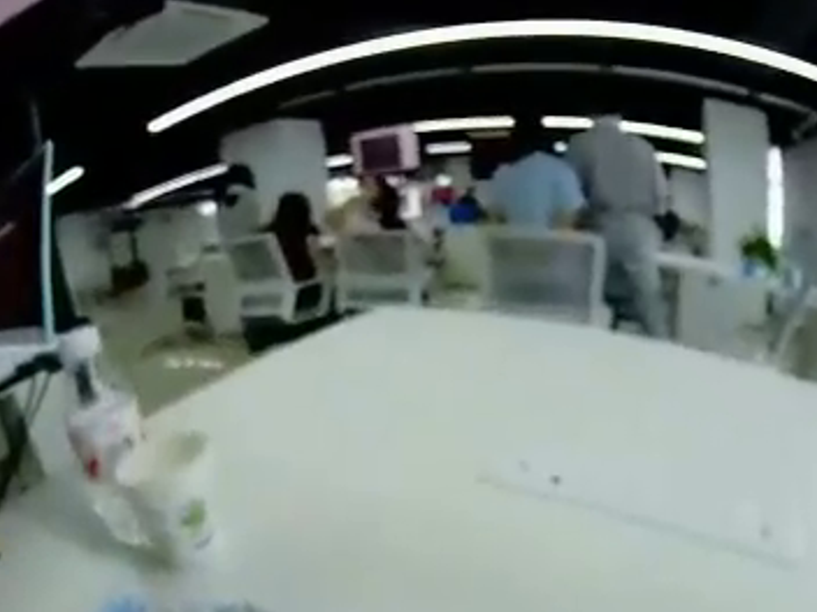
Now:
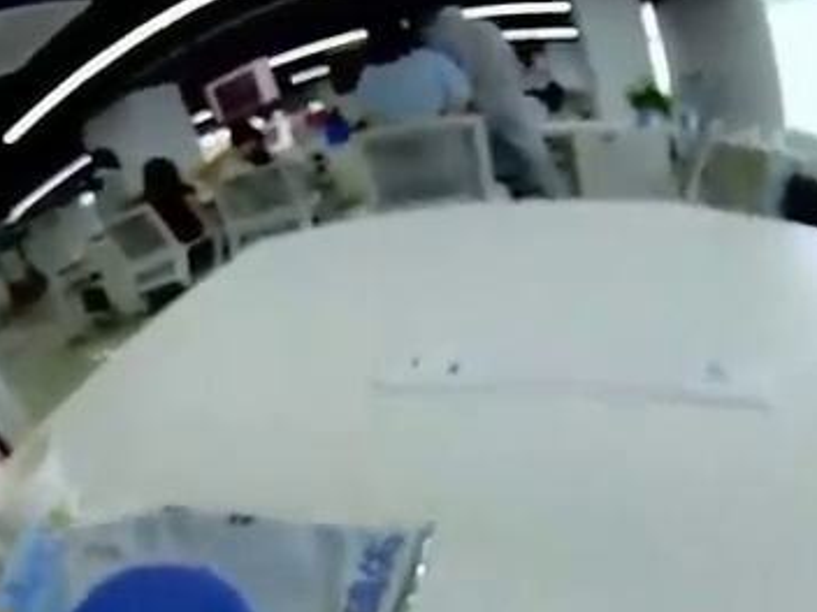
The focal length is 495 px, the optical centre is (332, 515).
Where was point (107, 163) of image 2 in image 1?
[245, 181]
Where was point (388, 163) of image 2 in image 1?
[510, 263]
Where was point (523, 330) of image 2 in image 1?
[616, 459]
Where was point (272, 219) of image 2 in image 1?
[384, 282]
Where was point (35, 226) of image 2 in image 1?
[151, 217]
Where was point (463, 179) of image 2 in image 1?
[573, 293]
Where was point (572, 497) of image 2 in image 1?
[634, 606]
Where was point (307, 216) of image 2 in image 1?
[417, 290]
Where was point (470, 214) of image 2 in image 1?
[576, 335]
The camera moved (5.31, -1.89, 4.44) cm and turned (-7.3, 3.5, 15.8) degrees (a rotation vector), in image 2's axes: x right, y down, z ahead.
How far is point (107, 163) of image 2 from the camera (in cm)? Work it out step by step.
Match in image 1: (245, 181)
Lens distortion: too large to triangulate
Depth by eye ≈ 245.3 cm
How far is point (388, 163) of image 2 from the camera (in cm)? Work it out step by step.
Match in image 1: (510, 263)
Lens distortion: too large to triangulate
Depth by eye ≈ 132.3 cm
